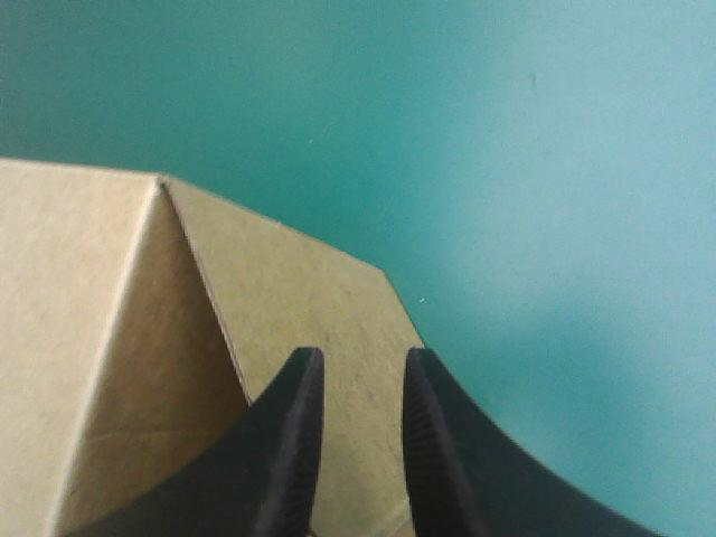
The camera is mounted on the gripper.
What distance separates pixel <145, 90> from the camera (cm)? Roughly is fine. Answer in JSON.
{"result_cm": 39}

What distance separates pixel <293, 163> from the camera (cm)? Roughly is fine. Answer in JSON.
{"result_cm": 34}

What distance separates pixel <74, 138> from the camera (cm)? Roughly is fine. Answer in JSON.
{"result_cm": 40}

